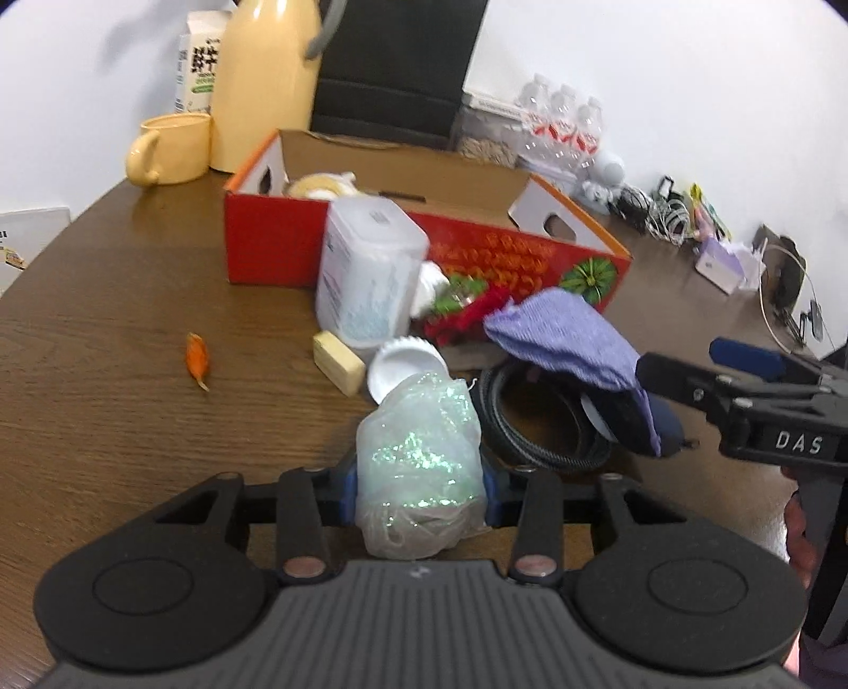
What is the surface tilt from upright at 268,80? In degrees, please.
Approx. 2 deg
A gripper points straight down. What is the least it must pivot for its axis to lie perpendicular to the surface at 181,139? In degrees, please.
Approx. 90 deg
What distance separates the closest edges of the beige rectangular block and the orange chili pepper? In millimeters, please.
Approx. 60 mm
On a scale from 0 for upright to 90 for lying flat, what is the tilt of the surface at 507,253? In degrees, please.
Approx. 3 deg
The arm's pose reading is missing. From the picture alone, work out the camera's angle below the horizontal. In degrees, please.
Approx. 39 deg
